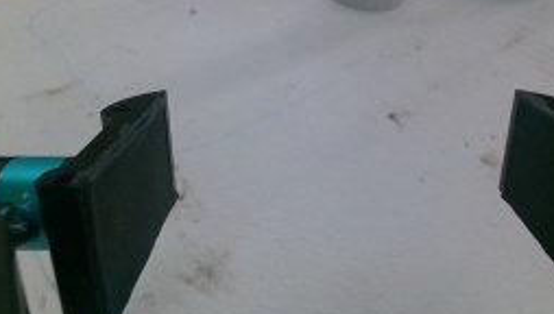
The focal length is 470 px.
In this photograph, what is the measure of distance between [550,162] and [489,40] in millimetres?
253

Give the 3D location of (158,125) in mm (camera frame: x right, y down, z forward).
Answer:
(-24, -6, 95)

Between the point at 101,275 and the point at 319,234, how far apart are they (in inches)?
4.83

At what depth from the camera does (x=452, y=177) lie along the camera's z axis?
0.702 feet

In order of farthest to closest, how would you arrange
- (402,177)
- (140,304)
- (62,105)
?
(62,105), (402,177), (140,304)

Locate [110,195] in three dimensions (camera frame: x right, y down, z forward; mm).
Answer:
(-26, 6, 76)

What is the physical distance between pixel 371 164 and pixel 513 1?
241 millimetres

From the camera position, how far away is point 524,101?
96mm

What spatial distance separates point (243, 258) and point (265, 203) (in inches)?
1.07

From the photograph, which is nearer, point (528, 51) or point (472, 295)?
point (472, 295)

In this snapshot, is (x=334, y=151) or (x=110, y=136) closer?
(x=110, y=136)

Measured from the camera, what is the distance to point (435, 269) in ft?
0.590

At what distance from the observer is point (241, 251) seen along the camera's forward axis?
18.1cm

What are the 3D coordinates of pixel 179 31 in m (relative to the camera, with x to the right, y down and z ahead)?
(-0.060, -0.079, 0.291)

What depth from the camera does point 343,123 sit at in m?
0.238

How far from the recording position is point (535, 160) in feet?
0.306

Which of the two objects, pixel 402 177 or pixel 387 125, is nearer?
pixel 402 177

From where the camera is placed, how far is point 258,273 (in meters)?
0.175

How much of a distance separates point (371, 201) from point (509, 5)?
0.248 metres

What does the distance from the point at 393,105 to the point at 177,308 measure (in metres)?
0.151

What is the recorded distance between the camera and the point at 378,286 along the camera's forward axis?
17.4 centimetres

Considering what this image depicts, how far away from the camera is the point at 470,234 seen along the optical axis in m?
0.192

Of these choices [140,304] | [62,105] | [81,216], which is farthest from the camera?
[62,105]
